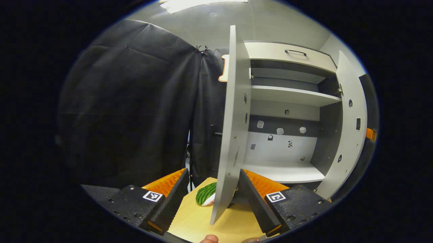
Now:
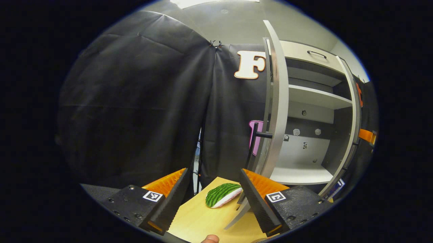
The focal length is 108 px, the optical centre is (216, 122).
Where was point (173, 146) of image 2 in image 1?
[163, 148]
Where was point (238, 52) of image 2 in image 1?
[223, 56]
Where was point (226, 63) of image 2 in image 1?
[212, 68]
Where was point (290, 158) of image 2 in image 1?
[276, 156]
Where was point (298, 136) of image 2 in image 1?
[282, 135]
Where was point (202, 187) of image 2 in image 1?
[194, 187]
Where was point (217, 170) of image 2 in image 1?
[207, 170]
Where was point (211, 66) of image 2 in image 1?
[197, 72]
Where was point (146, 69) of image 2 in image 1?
[136, 79]
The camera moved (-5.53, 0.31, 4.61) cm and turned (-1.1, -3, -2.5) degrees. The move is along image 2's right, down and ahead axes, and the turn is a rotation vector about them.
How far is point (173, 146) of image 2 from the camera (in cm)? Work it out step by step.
Same point in image 1: (163, 148)
Lens distortion: too large to triangulate
Depth ~ 53.9 cm
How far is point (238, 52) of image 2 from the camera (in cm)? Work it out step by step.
Same point in image 1: (223, 56)
Lens distortion: too large to triangulate
Depth ~ 69.9 cm
